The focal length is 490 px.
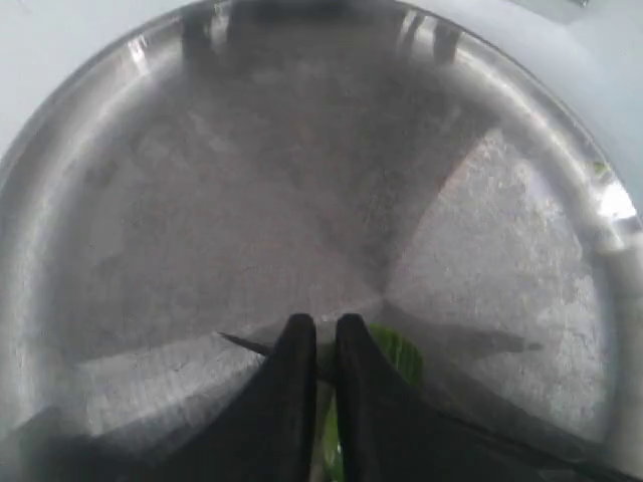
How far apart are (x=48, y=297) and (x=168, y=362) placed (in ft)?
0.134

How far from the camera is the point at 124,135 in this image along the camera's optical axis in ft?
0.569

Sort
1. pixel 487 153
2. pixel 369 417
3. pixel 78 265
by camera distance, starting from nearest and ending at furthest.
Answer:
pixel 369 417 → pixel 78 265 → pixel 487 153

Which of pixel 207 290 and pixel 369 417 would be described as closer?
pixel 369 417

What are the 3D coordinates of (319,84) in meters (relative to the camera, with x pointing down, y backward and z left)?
(-0.057, -0.210, 0.000)

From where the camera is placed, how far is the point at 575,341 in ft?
0.646

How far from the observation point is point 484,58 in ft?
0.761

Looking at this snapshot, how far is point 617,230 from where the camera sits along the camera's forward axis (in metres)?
0.227

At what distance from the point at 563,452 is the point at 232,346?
126mm

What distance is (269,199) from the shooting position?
18.6cm

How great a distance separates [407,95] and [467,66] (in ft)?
0.111

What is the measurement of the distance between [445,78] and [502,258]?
8.7cm

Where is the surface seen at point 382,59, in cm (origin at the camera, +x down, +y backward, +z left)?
(-7.1, -22.2, -2.8)

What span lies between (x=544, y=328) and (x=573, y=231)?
2.03 inches

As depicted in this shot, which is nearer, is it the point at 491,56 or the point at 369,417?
the point at 369,417

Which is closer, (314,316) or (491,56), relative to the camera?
(314,316)

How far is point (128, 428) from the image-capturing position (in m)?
0.148

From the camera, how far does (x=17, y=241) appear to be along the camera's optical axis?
0.496 ft

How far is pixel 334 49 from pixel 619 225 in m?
0.151

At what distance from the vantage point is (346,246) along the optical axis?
0.190 m

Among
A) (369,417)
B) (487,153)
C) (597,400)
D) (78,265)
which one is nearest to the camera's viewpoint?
(369,417)

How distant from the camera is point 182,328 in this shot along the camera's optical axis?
6.34 inches

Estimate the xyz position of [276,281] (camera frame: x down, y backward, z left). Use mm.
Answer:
(22, -176, 16)
